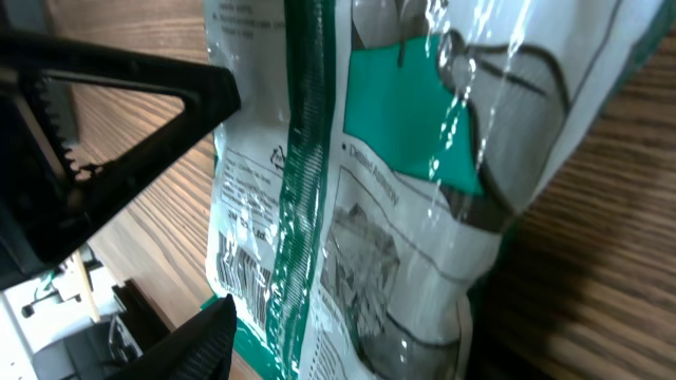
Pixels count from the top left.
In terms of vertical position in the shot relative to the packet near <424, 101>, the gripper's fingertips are further down.
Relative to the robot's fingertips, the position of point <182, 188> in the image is higher.
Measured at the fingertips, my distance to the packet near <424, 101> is 62 mm.
